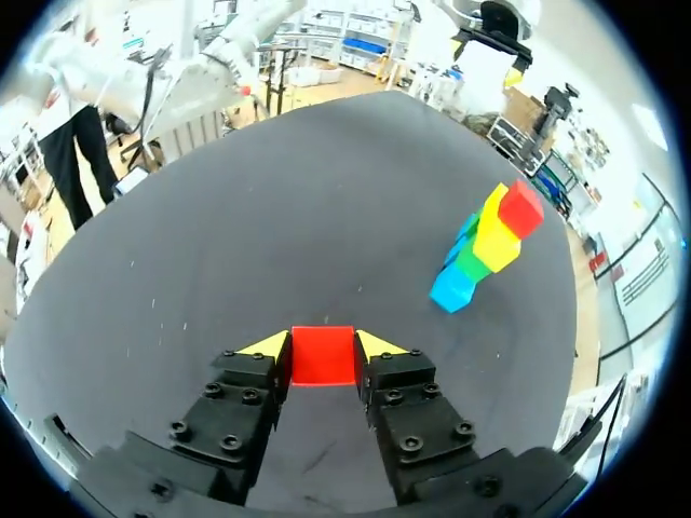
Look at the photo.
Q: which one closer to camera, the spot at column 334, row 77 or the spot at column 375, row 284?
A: the spot at column 375, row 284
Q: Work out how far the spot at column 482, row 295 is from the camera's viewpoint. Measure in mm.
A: 208 millimetres
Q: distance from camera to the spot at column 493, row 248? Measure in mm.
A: 143 millimetres
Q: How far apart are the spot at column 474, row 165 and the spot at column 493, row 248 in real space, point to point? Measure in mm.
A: 339 millimetres
